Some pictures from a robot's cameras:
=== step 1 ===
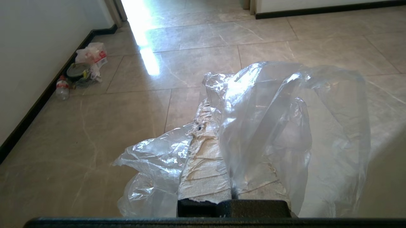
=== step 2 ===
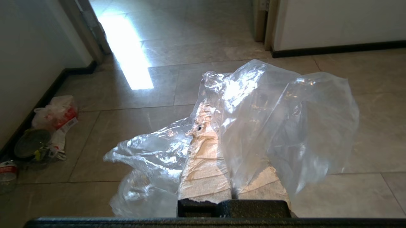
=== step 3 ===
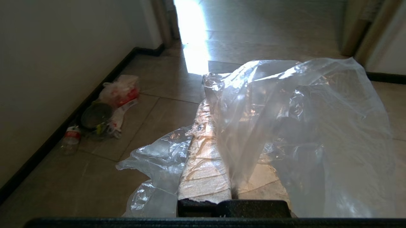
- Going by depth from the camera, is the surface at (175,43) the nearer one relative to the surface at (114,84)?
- no
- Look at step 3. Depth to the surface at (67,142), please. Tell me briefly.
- That's 0.94 meters.
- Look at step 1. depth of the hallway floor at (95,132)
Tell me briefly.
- I'd say 1.02 meters.
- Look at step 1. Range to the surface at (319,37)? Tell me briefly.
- It's 1.38 meters away.
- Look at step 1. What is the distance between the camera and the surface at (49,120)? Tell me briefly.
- The surface at (49,120) sits about 1.12 meters away.
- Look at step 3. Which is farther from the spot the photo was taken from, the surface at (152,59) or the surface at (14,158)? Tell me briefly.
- The surface at (152,59) is deeper.
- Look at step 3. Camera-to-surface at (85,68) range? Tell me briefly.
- Roughly 1.08 meters.
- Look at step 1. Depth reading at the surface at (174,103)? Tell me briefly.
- It's 1.09 meters away.
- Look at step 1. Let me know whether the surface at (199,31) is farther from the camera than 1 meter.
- yes
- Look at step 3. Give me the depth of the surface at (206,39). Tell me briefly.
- 1.50 meters from the camera.
